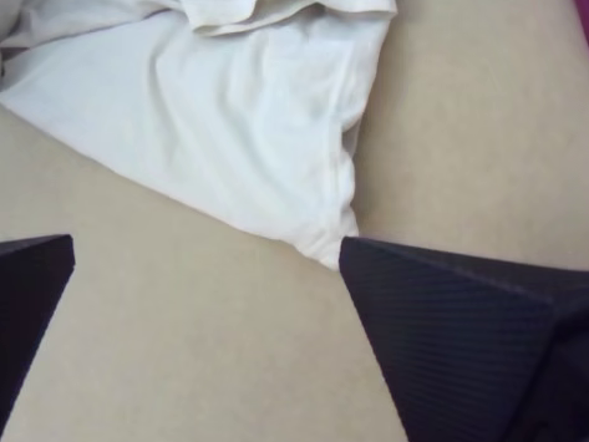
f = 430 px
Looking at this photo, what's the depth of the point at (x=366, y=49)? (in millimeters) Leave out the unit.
244
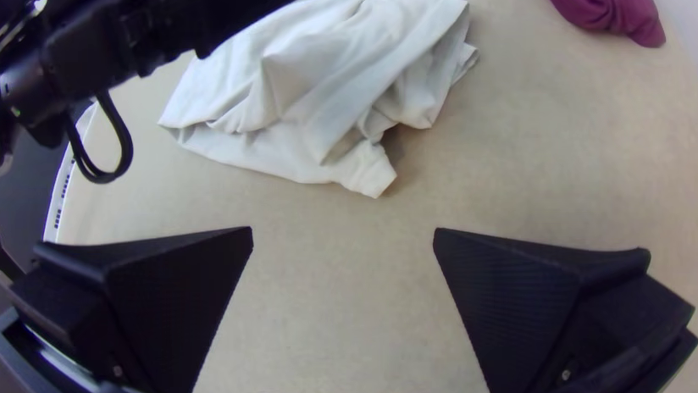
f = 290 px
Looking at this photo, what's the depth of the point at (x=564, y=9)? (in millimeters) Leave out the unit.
165
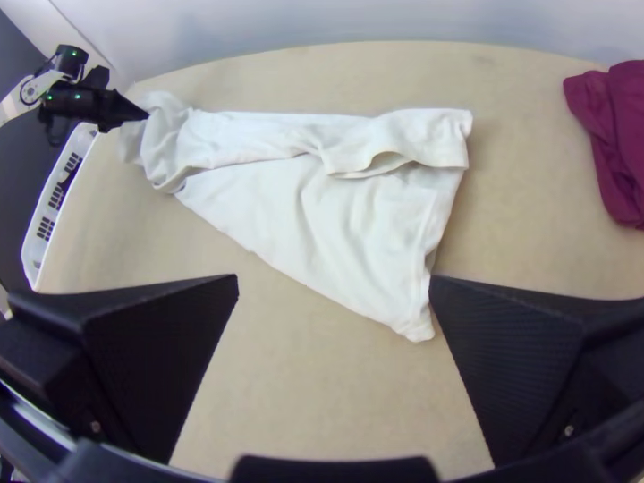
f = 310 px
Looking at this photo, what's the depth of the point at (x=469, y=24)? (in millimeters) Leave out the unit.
398
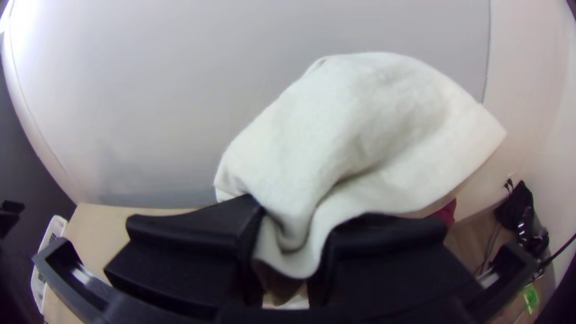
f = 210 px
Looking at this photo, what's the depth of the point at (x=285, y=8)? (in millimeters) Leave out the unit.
288
